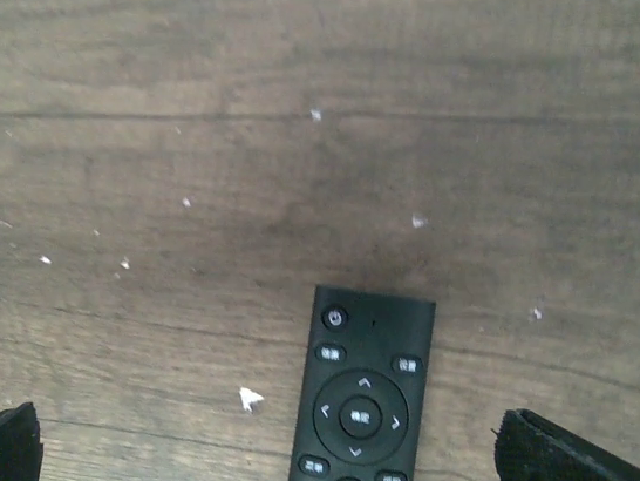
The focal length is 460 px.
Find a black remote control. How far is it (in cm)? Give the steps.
Location: (369, 343)
Opposite edges: (297, 419), (417, 435)
Apparent size = √((417 − 297)² + (435 − 419)²) = 121 px
Physical size ≈ 3.8 cm
Depth = focal length × physical size ÷ apparent size = 460 × 3.8 ÷ 121 = 14.4 cm
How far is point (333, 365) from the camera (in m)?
0.147
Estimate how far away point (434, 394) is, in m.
0.157
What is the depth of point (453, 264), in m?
0.160
